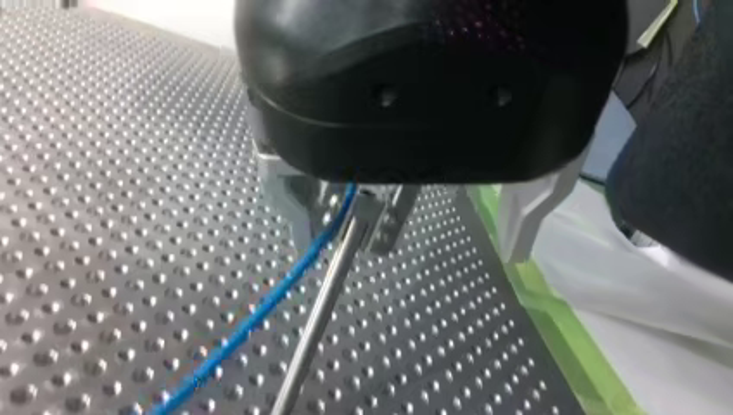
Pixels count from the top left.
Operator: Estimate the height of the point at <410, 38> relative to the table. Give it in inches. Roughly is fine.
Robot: 7 inches
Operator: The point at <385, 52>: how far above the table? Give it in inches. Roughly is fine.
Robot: 7 inches
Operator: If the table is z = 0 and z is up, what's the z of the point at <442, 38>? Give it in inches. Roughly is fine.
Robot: 7 inches
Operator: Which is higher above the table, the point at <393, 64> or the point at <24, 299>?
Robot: the point at <393, 64>
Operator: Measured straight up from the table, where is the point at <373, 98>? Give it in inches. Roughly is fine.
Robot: 7 inches
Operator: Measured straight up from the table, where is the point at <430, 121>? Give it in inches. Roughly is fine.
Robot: 7 inches
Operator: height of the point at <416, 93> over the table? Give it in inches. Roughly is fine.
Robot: 7 inches
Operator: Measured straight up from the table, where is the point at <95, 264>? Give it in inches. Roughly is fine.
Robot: 0 inches
